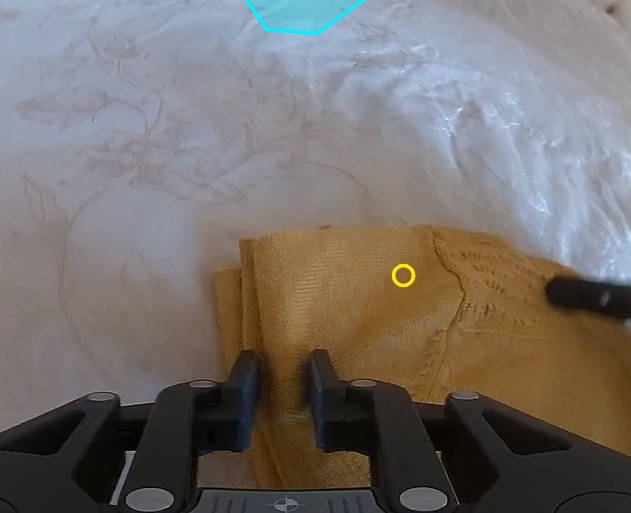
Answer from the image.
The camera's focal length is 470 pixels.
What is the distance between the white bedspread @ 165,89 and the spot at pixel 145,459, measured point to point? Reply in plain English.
About 19.8 centimeters.
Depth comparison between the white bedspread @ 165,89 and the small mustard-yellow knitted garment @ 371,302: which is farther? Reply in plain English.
The white bedspread, by depth.
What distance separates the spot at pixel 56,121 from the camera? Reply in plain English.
17.6 centimeters from the camera.
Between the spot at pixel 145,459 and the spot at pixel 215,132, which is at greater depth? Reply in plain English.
The spot at pixel 215,132 is farther.
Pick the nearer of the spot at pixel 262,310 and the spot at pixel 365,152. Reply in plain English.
The spot at pixel 262,310 is closer.
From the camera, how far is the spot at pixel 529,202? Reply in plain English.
Roughly 25.5 centimeters from the viewpoint.
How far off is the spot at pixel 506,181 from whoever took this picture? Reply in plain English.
Depth: 26.1 centimeters.
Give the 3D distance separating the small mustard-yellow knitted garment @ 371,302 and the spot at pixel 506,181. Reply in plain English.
15.5 centimeters
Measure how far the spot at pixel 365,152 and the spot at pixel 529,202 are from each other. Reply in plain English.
Somewhere around 10.8 centimeters.
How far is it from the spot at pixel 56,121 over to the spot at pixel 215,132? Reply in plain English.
It comes to 7.4 centimeters.
